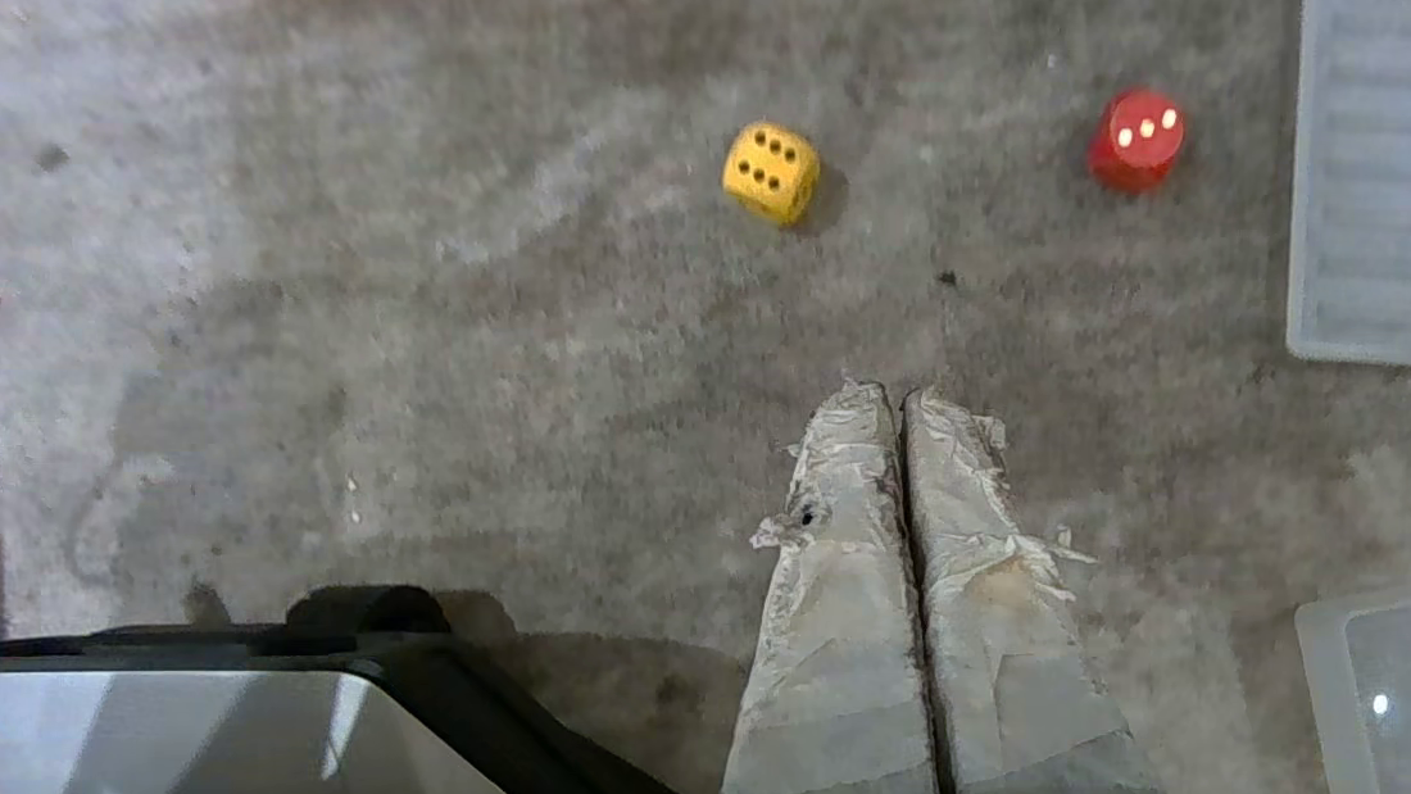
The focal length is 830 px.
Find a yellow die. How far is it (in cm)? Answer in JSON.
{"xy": [772, 164], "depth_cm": 52.8}
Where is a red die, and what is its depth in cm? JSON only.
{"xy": [1143, 123], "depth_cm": 51.2}
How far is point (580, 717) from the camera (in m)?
0.59
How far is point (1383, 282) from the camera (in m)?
0.55
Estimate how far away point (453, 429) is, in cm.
59.4
